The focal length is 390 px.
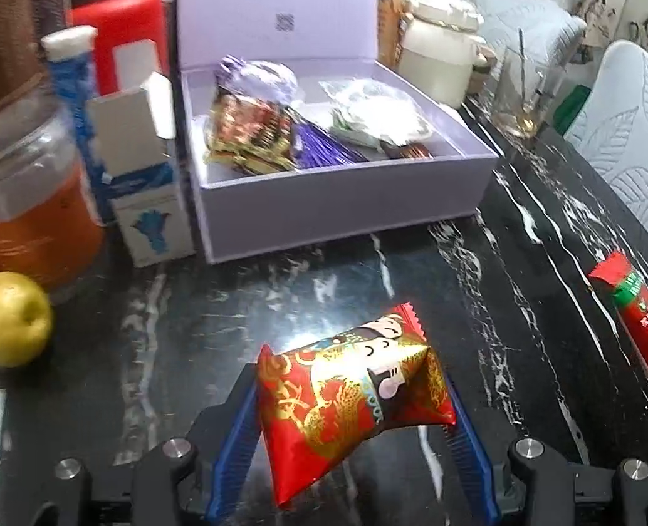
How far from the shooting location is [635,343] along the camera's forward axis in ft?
0.400

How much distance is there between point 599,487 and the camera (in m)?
0.056

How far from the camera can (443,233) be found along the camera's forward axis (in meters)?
0.289

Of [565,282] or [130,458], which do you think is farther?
[565,282]

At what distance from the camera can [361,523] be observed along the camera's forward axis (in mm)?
145

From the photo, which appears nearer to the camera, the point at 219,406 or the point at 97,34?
the point at 219,406

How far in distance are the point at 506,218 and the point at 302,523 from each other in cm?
28.9

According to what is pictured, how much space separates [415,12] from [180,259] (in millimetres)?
384

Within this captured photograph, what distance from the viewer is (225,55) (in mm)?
349

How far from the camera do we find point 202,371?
0.193m

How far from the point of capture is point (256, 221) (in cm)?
23.5

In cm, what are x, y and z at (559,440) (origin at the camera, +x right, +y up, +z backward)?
(13.5, -10.3, -17.5)

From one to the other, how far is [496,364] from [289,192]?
0.163m

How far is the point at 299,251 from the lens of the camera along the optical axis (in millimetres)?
260

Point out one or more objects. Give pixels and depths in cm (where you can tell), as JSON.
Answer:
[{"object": "yellow apple", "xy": [9, 317]}, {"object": "red tin", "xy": [119, 32], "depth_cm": 21.7}, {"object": "black marble table", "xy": [288, 288], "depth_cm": 23.7}, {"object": "open lavender box", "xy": [338, 201], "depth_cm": 24.8}]

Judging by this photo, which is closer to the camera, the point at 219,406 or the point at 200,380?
the point at 219,406

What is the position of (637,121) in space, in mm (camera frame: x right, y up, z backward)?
(452, 213, -395)

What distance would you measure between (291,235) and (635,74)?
57.0 cm
